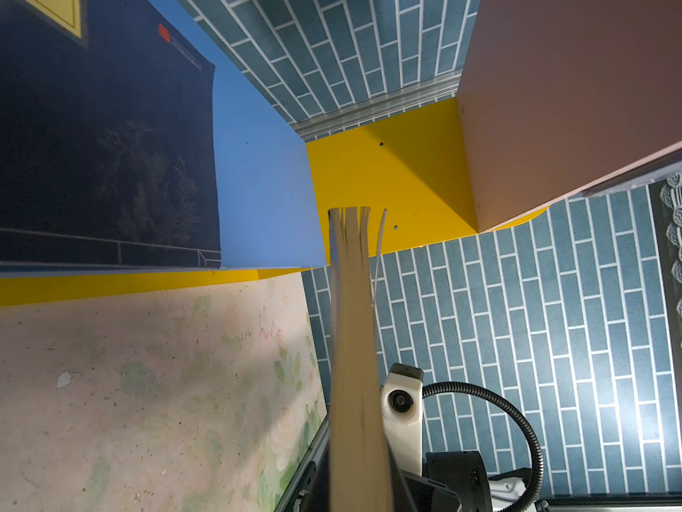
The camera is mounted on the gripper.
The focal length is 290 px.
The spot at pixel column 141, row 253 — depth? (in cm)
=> about 14.7 centimeters
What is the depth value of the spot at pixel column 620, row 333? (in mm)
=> about 621 millimeters
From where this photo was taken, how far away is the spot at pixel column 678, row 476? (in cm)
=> about 59.6 centimeters
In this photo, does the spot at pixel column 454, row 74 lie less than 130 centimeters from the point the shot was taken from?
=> yes
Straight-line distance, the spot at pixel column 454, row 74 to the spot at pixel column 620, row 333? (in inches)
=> about 27.0 inches
